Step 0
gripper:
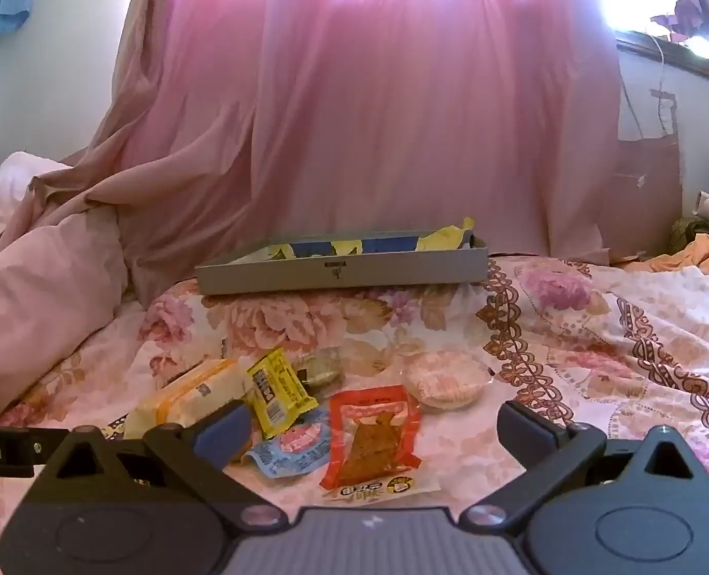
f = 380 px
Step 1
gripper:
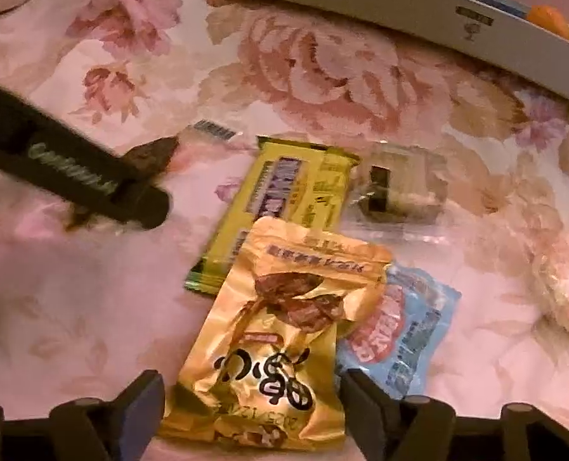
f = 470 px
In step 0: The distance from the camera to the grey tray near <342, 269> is 16.4 in.
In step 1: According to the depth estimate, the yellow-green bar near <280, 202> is 8.8 in from the camera.
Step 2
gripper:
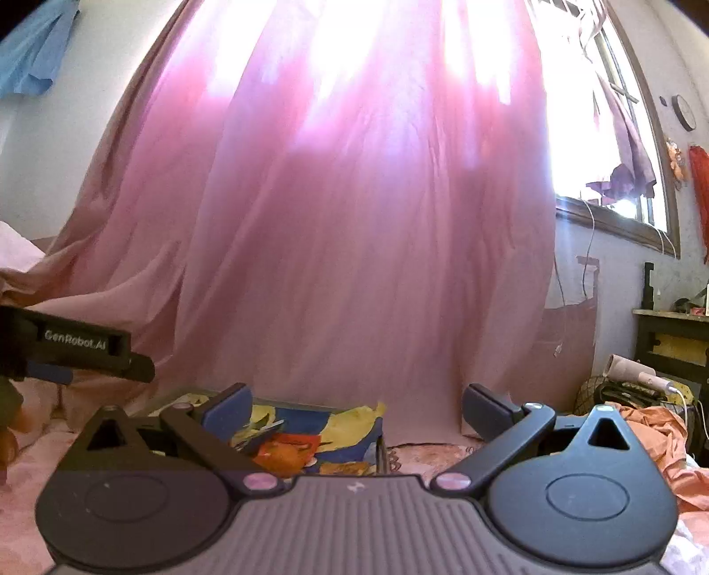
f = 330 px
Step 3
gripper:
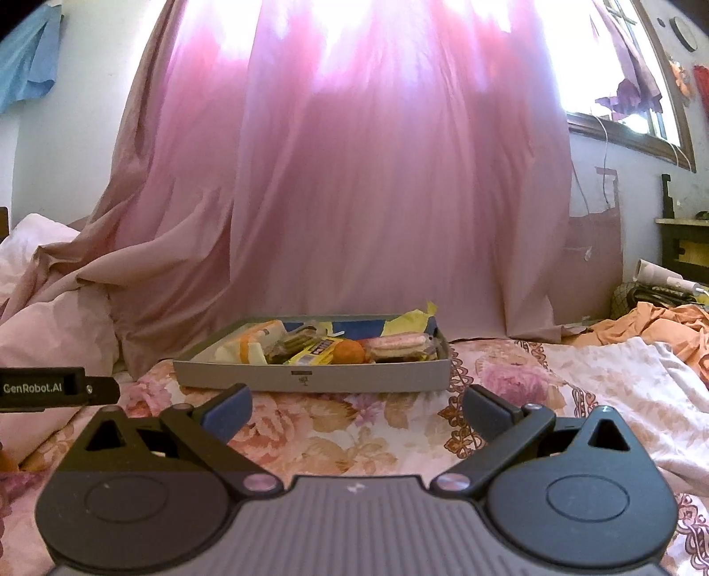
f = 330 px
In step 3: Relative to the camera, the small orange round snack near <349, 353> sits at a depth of 14.8 in.
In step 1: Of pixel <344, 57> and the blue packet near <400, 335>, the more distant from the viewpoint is pixel <344, 57>.
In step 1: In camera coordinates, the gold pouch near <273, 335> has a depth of 5.6 in.
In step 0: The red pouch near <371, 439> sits 10.9 in from the camera.
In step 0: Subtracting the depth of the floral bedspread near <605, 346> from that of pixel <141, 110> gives 8.7 in.
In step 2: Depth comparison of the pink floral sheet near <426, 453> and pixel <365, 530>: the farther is the pink floral sheet near <426, 453>.
